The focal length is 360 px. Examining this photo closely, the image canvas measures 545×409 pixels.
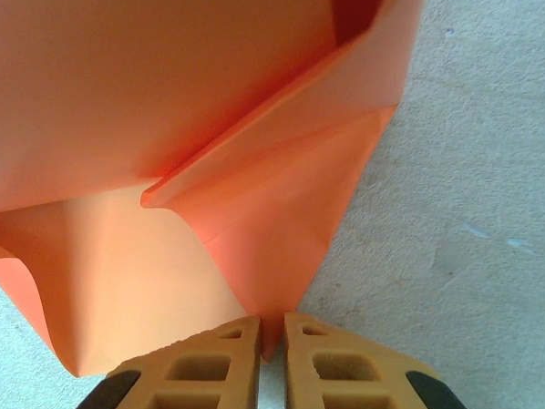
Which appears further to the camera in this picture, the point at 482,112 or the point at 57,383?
the point at 57,383

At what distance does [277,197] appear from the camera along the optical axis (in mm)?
90

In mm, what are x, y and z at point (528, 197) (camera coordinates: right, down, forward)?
(55, -2, 77)

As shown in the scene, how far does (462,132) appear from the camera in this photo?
0.079 metres

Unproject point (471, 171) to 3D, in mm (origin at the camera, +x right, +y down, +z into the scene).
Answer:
(44, -7, 79)

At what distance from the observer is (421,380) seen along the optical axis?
0.062 metres

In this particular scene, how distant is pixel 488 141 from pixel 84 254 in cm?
11.2

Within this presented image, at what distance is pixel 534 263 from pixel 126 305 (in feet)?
0.350

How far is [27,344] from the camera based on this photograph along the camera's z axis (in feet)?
0.392

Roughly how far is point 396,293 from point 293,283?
26mm

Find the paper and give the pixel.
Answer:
[164, 95]

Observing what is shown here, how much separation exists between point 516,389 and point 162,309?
9.1 centimetres

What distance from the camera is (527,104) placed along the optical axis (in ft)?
0.246

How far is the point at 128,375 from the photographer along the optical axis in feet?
0.208

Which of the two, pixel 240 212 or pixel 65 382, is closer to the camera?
pixel 240 212

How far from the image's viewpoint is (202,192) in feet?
0.310

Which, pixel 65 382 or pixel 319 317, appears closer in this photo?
pixel 319 317

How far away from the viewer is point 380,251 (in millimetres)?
86
